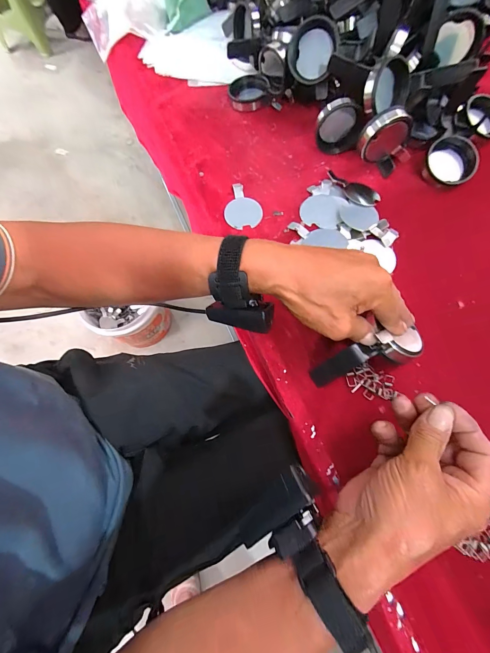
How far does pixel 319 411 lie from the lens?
1.051 feet

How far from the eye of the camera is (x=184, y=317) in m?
1.142

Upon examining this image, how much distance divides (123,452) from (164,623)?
19.4 centimetres

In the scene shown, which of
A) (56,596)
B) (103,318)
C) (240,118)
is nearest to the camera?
(56,596)

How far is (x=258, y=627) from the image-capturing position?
204 millimetres

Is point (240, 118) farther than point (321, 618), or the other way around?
point (240, 118)

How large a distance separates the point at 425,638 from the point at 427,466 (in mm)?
187

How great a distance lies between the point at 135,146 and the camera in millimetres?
1476

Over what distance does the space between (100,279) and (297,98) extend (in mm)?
467

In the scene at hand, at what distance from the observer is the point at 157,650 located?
0.215m

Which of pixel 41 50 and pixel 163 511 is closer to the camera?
pixel 163 511

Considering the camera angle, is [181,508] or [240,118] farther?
[240,118]

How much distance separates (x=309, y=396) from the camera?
326 millimetres

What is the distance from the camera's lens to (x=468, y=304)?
360mm

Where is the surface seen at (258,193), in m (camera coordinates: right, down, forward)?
(0.021, -0.197, 0.421)

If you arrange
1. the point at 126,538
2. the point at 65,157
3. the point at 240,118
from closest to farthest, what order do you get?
1. the point at 126,538
2. the point at 240,118
3. the point at 65,157

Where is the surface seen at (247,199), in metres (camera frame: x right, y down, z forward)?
(0.004, -0.186, 0.417)

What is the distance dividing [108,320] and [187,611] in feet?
2.710

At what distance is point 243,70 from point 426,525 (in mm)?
703

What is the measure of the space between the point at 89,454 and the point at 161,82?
62.6 cm

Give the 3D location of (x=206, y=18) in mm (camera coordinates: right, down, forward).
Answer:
(-76, -618, 569)

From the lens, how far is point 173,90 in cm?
50.9

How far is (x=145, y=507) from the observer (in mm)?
384
